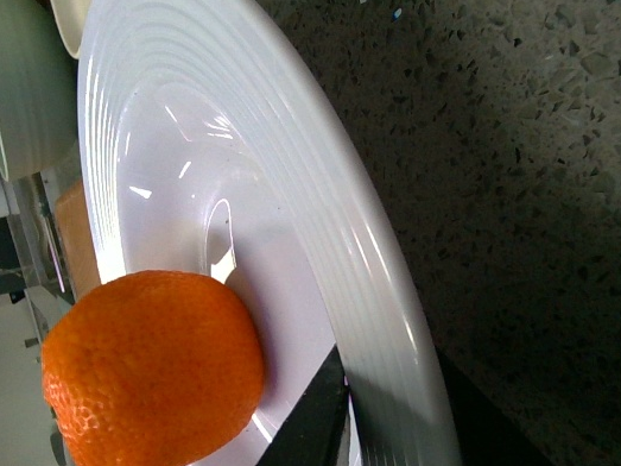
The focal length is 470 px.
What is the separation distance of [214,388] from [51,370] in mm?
46

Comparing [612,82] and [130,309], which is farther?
[130,309]

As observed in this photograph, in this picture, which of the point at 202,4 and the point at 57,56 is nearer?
the point at 202,4

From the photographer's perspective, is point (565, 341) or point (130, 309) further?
point (130, 309)

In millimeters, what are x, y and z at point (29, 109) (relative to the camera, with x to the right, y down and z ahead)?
(-169, -74, 294)

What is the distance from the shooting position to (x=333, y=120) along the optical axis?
0.222 ft

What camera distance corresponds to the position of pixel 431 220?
0.343 ft

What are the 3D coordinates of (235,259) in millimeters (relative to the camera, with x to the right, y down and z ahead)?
(-27, 10, 171)

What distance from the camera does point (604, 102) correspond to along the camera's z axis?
0.230 ft

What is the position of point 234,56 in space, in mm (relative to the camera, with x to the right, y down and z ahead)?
(-13, -31, 84)

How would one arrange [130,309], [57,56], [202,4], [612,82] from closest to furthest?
[612,82] → [202,4] → [130,309] → [57,56]

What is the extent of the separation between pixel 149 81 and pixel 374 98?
7.1 centimetres

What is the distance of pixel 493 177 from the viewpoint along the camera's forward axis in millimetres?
90

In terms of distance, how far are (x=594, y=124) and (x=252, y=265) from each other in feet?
0.373

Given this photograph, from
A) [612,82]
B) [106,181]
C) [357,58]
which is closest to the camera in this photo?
[612,82]

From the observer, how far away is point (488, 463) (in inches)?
2.60

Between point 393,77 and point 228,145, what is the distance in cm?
6.0

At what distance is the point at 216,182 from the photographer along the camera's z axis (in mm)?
162

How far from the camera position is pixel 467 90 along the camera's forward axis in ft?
0.298

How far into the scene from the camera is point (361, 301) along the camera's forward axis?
2.82 inches

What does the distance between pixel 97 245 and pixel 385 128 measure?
6.49 inches

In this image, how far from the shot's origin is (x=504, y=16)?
0.082m

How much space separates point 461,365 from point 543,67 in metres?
0.065
